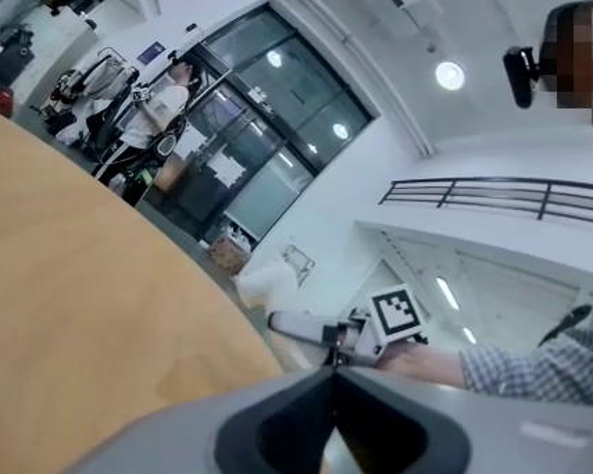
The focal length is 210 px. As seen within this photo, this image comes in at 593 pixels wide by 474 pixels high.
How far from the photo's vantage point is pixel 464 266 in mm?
2536

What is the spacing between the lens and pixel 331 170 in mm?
3623

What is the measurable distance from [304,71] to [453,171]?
3.176m

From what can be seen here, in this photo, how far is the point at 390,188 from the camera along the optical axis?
3.933 metres

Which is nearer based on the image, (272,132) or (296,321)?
(296,321)

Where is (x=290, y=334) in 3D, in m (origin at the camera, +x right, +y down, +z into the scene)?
(-0.008, 0.111, 0.223)

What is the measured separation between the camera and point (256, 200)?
138.23 inches

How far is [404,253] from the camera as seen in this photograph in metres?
3.790

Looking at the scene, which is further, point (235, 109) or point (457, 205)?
point (235, 109)

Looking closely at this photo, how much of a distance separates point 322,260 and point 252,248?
50.28 inches

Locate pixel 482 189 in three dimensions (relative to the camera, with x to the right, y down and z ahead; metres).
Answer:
(2.545, -0.741, 2.237)

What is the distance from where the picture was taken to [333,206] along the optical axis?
3704 millimetres

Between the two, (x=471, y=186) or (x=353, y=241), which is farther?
(x=353, y=241)

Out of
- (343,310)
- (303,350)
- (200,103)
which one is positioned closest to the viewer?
(303,350)

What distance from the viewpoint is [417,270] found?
384.0 cm

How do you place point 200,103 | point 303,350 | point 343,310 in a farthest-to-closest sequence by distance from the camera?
point 343,310 → point 200,103 → point 303,350

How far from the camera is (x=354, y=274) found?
398.2cm

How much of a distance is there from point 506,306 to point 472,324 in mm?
1532

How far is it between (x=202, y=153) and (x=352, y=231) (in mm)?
2911

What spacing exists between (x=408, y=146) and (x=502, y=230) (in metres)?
3.019

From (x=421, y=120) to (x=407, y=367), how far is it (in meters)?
4.885

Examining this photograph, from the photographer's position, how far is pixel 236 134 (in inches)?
129.06

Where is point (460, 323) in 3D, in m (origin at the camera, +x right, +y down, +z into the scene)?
(3.795, 1.947, 3.705)
